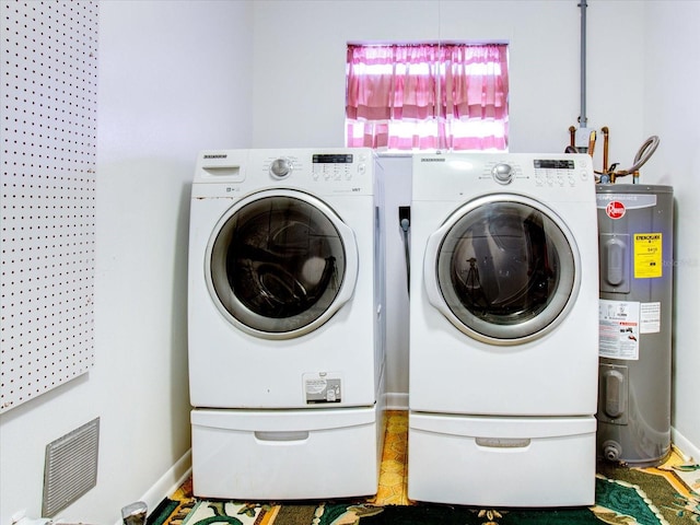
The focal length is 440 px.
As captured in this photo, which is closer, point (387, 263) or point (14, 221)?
point (14, 221)

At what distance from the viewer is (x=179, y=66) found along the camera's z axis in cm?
167

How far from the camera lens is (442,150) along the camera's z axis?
2.41 meters

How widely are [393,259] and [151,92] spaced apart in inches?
54.8

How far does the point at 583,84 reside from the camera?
7.34ft

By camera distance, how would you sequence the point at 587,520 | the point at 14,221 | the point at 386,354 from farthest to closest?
the point at 386,354 → the point at 587,520 → the point at 14,221

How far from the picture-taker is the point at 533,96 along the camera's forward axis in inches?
90.6

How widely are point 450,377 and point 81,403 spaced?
1.12 metres

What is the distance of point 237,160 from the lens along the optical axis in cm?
154

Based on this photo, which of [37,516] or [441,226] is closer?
[37,516]

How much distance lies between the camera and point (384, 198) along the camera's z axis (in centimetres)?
225

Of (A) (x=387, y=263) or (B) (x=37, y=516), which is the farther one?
(A) (x=387, y=263)

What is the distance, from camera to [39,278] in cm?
103

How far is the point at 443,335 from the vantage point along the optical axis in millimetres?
1487

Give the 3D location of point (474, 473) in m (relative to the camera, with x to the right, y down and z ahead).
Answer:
(0.42, 0.72, 1.49)

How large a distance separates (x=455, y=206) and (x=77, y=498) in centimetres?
141

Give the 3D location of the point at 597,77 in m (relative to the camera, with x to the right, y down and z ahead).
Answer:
(1.29, -0.96, 2.26)

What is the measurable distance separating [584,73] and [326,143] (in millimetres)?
1385

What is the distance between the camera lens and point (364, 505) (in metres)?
1.52

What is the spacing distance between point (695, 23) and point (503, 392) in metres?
1.69

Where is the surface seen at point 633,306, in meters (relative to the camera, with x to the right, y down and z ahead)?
(1.11, 0.17, 1.71)

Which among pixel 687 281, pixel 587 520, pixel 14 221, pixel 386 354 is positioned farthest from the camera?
pixel 386 354

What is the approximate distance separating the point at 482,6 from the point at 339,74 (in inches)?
32.9
